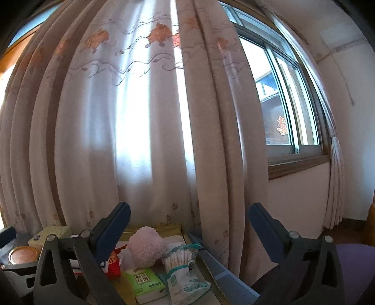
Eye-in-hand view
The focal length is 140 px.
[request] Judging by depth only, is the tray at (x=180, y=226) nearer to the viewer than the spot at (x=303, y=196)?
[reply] Yes
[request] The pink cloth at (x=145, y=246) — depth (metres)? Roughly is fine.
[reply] Approx. 0.20 m
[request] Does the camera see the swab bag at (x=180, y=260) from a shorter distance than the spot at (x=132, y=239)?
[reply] Yes
